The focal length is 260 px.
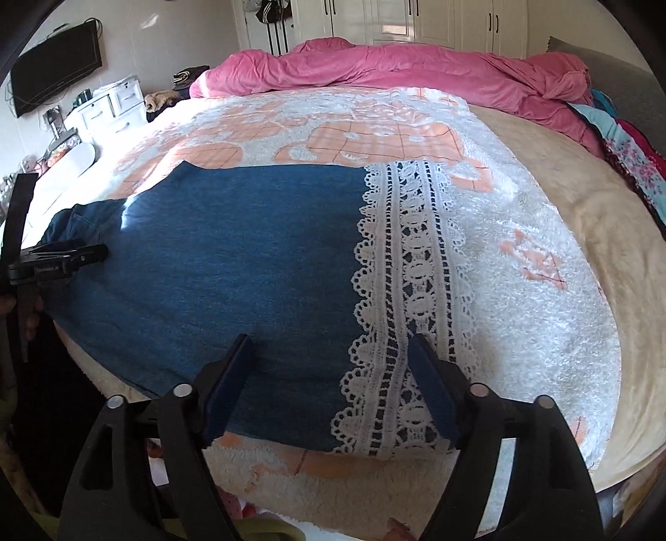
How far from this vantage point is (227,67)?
63.1 centimetres

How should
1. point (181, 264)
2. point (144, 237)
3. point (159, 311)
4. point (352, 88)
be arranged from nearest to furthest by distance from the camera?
point (159, 311), point (181, 264), point (144, 237), point (352, 88)

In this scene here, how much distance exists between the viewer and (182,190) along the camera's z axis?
0.721ft

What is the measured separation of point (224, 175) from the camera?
0.227m

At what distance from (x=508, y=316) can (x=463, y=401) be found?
7.9 centimetres

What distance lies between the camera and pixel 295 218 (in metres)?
0.170

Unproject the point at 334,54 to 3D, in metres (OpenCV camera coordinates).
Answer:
(0.010, -0.699, 0.590)

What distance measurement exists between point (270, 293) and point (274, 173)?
0.133 meters

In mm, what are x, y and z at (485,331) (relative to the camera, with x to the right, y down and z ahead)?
(81, 30, 115)

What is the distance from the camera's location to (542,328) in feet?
0.361

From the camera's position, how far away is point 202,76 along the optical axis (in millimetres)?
707

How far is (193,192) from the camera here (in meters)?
0.215

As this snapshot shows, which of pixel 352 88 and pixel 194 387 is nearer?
pixel 194 387

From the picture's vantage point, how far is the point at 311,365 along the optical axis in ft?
0.348

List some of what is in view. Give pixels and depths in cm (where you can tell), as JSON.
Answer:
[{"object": "white lace hem", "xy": [399, 291]}, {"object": "wall TV", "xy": [54, 67]}, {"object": "pant legs", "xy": [233, 249], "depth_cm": 15.9}]

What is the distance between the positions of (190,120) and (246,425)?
0.738m

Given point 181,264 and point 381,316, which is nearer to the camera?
point 381,316

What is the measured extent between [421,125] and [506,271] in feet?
0.946
